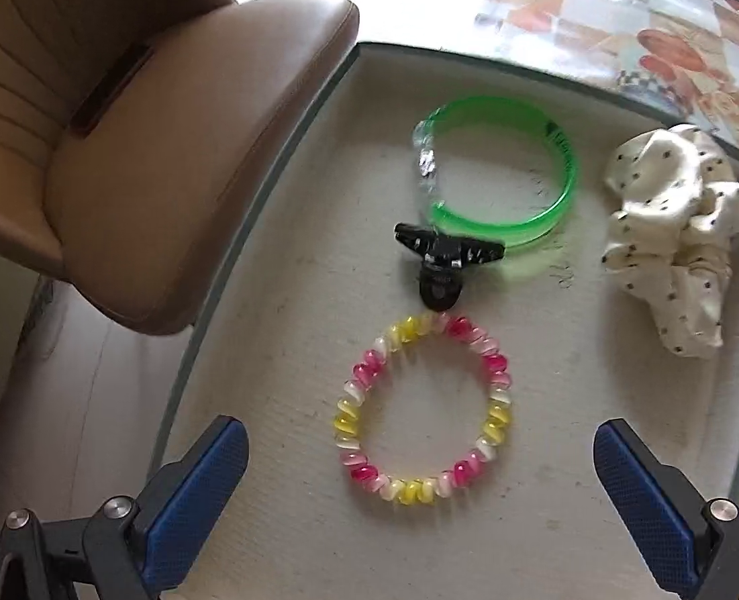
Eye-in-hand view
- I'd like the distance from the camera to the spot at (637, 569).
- around 11.6 centimeters
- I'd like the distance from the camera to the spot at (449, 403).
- around 15.1 centimeters
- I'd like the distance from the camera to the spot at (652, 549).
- around 6.1 centimeters
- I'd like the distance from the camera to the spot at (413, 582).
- around 13.4 centimeters
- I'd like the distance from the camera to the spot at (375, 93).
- around 18.8 centimeters
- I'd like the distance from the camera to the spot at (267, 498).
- around 15.5 centimeters
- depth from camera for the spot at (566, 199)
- around 15.5 centimeters
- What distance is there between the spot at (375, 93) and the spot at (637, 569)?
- around 24.9 centimeters
